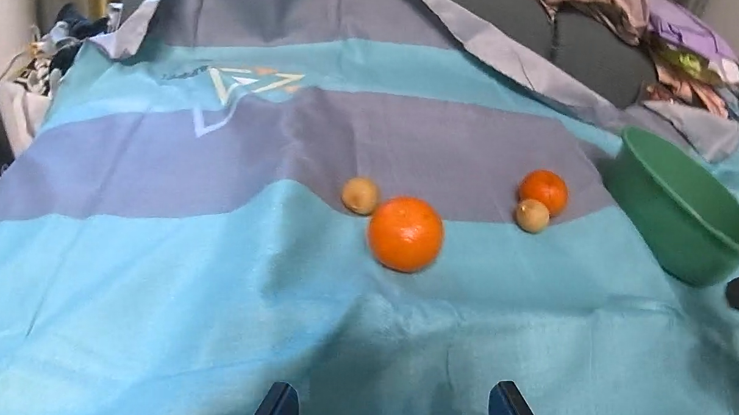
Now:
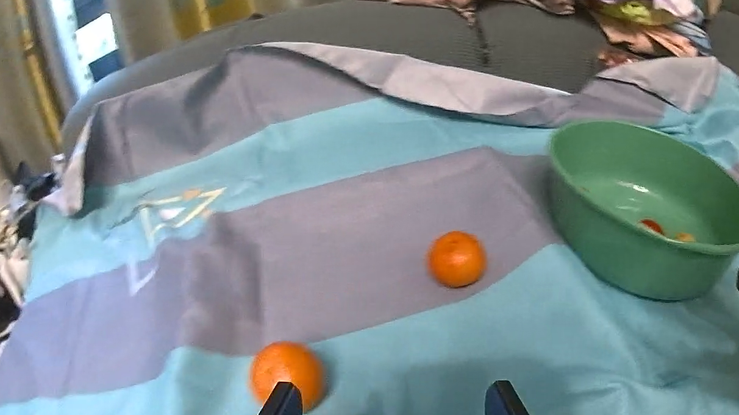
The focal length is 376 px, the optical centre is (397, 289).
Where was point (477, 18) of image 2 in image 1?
[556, 18]
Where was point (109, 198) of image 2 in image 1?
[163, 56]
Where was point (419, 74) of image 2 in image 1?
[499, 44]
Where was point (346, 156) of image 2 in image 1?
[426, 87]
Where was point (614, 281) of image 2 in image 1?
[652, 251]
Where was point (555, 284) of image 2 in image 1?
[617, 234]
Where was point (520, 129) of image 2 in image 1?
[574, 120]
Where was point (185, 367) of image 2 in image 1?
[291, 197]
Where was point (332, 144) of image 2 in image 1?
[410, 73]
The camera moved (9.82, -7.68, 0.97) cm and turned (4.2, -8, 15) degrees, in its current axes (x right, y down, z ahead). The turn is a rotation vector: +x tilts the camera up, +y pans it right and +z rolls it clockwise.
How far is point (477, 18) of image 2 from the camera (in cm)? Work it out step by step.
In image 1: (556, 18)
Lens distortion: too large to triangulate
Depth ≈ 51.8 cm
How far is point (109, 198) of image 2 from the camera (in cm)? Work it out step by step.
In image 1: (163, 56)
Lens distortion: too large to triangulate
Depth ≈ 46.5 cm
